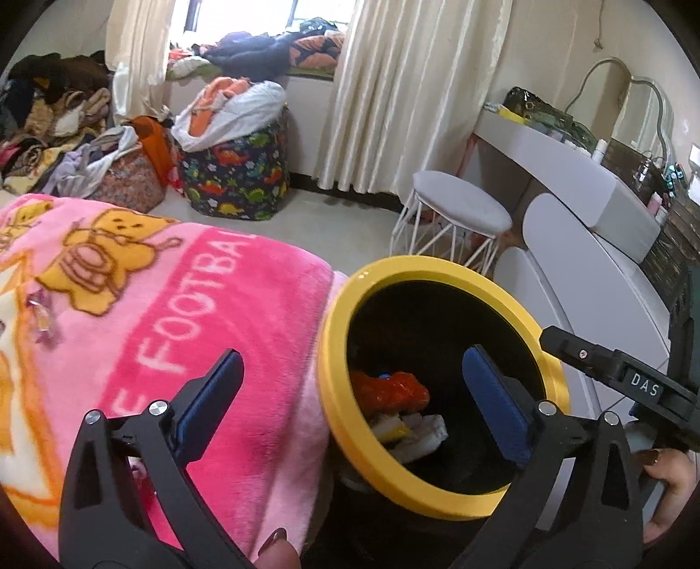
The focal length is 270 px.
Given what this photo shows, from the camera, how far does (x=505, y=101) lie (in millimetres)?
960

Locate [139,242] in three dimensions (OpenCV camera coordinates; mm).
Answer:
(-254, -43, 250)

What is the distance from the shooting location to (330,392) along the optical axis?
6.09 inches

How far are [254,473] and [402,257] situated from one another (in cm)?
24.3

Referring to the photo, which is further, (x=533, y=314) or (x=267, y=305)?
(x=533, y=314)

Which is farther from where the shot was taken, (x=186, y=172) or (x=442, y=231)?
(x=186, y=172)

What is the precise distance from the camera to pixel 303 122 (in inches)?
46.78

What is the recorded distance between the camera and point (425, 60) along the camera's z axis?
865 millimetres

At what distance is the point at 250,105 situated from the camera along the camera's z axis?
80.0 cm

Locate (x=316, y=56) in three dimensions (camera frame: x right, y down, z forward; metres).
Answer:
(-0.164, -1.064, 0.962)

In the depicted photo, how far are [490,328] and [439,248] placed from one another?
3.340 ft

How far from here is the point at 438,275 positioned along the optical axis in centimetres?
29.4

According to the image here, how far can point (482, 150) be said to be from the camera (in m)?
1.117

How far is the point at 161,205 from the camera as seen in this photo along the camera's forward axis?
1132 millimetres

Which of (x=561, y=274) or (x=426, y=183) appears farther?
(x=426, y=183)

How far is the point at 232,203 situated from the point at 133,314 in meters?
0.983

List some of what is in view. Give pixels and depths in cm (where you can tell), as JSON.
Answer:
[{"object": "pink blanket", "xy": [184, 315], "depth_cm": 21.1}, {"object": "white dressing bench", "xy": [582, 175]}]

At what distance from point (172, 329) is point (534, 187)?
1.565 meters
